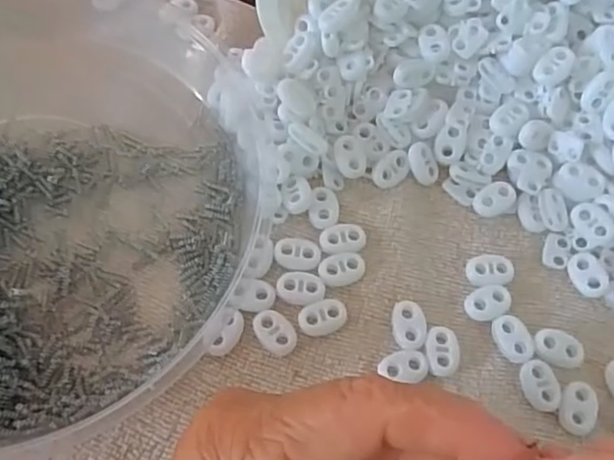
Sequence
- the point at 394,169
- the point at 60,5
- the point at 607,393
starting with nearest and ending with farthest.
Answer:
the point at 607,393 < the point at 394,169 < the point at 60,5

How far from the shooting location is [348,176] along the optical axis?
309 mm

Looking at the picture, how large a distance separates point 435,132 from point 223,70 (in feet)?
0.384

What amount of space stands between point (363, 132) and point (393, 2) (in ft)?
0.215

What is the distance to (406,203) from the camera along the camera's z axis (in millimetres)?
307

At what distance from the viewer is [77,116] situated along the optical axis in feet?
1.050

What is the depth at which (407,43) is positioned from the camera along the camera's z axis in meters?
0.315

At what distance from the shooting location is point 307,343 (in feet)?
0.908

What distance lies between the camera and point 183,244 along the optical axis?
0.289 metres

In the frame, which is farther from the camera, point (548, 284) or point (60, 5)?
point (60, 5)

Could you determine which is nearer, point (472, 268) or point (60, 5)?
point (472, 268)

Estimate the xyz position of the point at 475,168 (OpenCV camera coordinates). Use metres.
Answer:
(0.085, -0.031, 0.313)

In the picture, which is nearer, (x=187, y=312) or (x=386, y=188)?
(x=187, y=312)

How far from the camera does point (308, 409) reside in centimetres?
15.7

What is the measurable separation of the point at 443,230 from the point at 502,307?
0.156 ft

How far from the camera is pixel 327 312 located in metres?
0.278

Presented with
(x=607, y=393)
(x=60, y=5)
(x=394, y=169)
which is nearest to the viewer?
(x=607, y=393)

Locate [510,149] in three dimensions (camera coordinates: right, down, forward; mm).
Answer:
(102, -40, 308)

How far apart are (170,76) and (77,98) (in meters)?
0.050

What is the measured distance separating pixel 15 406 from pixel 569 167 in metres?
0.271

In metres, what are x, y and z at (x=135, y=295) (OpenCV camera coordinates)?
(-0.078, 0.030, 0.281)

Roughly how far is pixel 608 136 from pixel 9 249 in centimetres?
29.0

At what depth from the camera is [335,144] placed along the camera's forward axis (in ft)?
1.019
